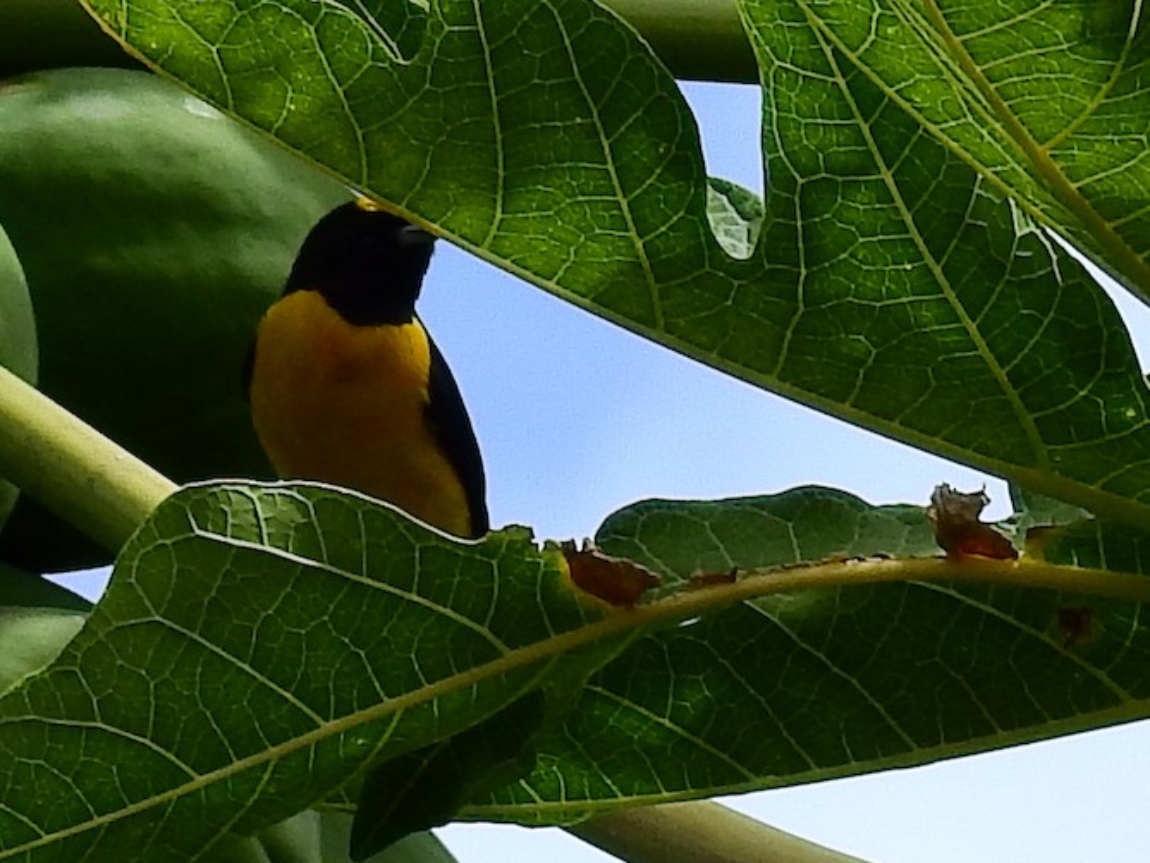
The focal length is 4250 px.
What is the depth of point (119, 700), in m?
0.708
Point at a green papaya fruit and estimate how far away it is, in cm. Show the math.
Location: (131, 258)
Endpoints: (86, 67), (189, 480)
Apparent span = sqrt((189 - 86)^2 + (480 - 67)^2) = 426 px
Actual span ≈ 9.3 cm
Depth = focal length * actual span / apparent span = 4250 * 9.3 / 426 = 92.8 cm
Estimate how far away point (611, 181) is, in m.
0.722
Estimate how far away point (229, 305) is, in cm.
93.6
